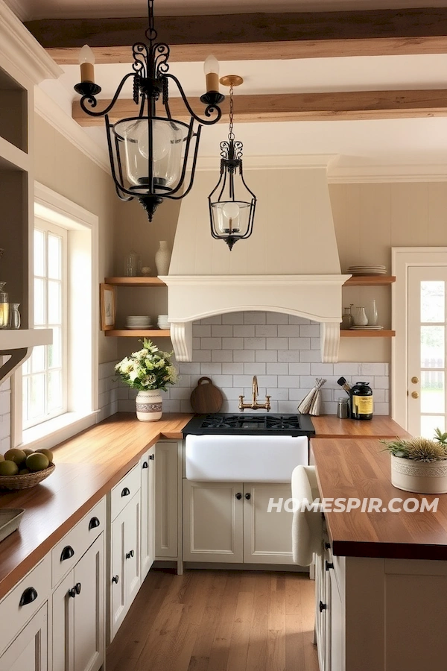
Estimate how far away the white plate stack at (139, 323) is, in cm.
447.3
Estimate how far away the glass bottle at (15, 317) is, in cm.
205.9
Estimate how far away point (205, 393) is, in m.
4.520
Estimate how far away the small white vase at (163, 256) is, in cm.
444.1
